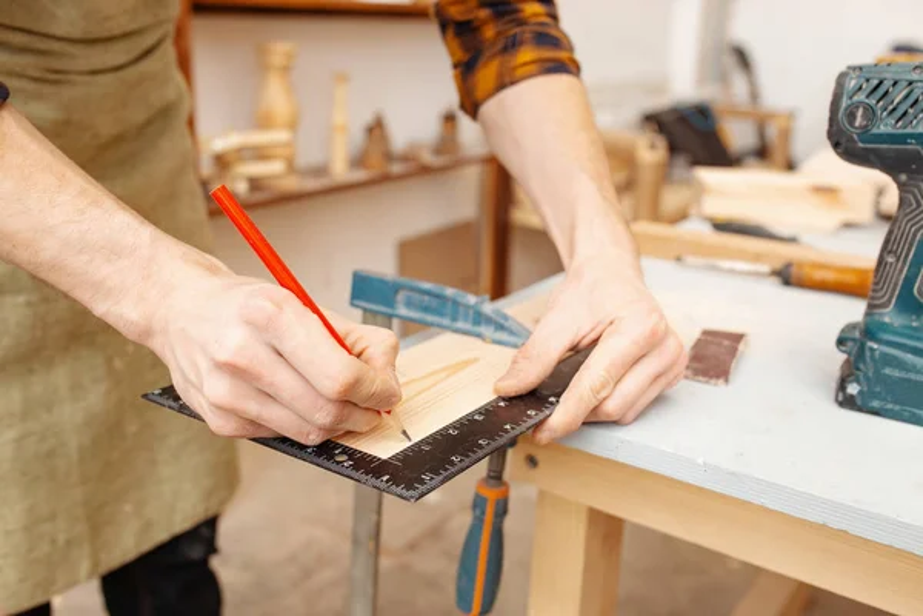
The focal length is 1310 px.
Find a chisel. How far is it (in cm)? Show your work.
Position in the image: (797, 274)
Edges: (677, 259), (871, 284)
Span in the image = √((871 − 677)² + (284 − 259)²) = 196 px
Physical span ≈ 15.9 cm
Depth = focal length × physical span ÷ span in the image = 1310 × 15.9 ÷ 196 = 106.3 cm
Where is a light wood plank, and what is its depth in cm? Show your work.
Position in the image: (733, 247)
Edges: (634, 234), (874, 262)
Span in the image = √((874 − 634)² + (262 − 234)²) = 242 px
Physical span ≈ 22.2 cm
Depth = focal length × physical span ÷ span in the image = 1310 × 22.2 ÷ 242 = 120.2 cm
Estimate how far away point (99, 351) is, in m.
1.026
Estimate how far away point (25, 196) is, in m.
0.749
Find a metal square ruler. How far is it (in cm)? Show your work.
Position in the image: (429, 448)
Edges: (146, 399), (556, 405)
Span in the image = √((556 − 146)² + (405 − 399)²) = 410 px
Physical span ≈ 23.6 cm
Depth = focal length × physical span ÷ span in the image = 1310 × 23.6 ÷ 410 = 75.4 cm
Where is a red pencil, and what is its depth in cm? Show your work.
Position in the image: (279, 268)
Edges: (217, 188), (408, 438)
Span in the image = √((408 − 217)² + (438 − 188)²) = 315 px
Physical span ≈ 17.4 cm
Depth = focal length × physical span ÷ span in the image = 1310 × 17.4 ÷ 315 = 72.4 cm
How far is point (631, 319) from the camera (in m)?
0.829
